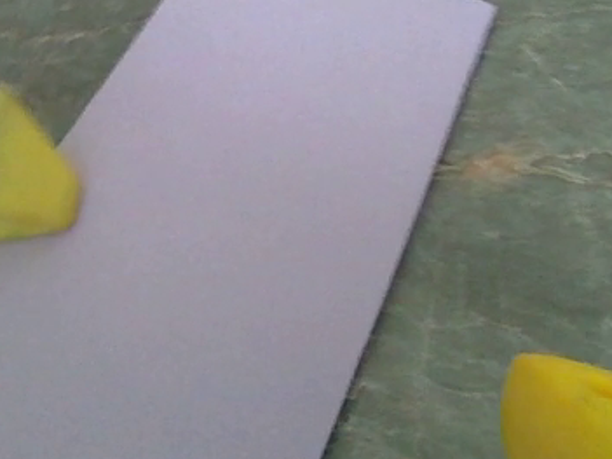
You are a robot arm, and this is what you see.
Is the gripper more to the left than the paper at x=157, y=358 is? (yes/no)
no
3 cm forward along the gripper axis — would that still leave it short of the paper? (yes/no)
yes
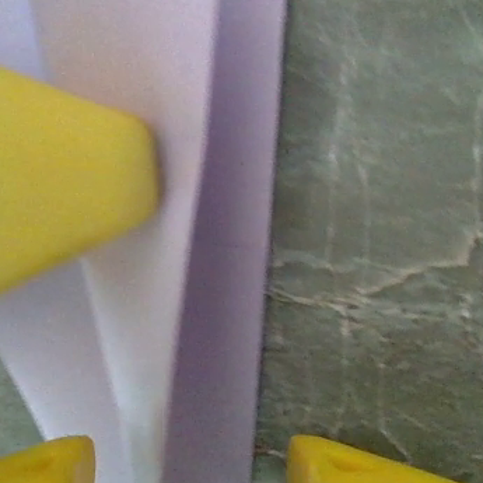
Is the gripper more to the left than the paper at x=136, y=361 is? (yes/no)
no
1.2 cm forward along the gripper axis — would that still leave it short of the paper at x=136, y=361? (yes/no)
yes
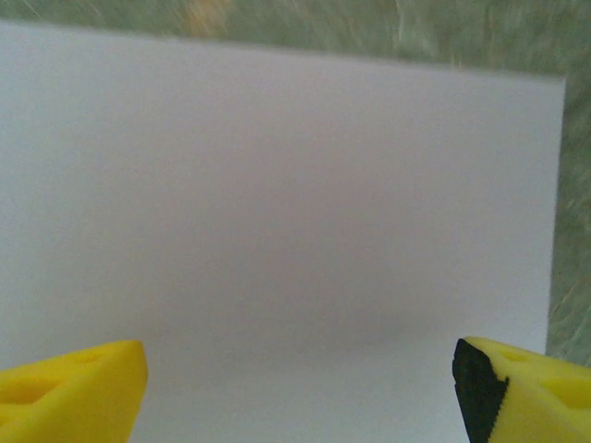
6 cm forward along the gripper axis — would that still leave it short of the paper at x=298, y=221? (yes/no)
no
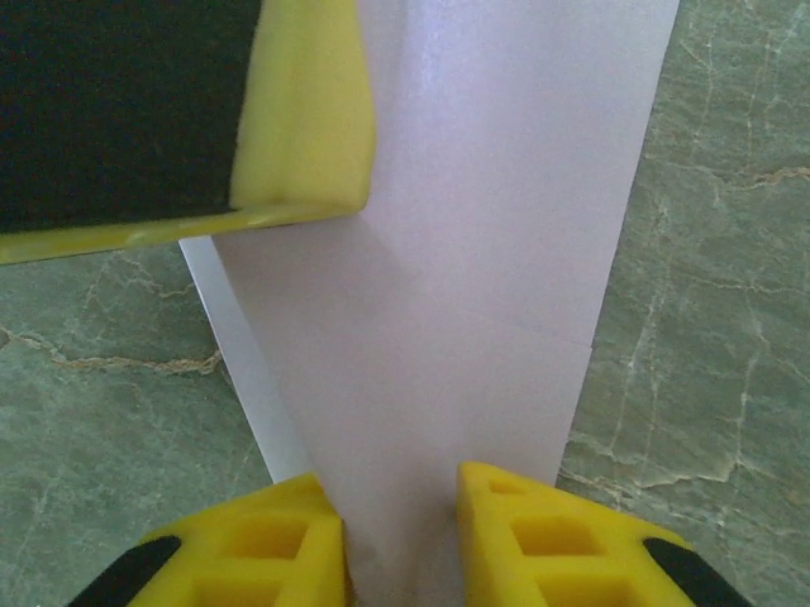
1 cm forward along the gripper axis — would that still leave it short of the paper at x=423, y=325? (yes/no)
yes
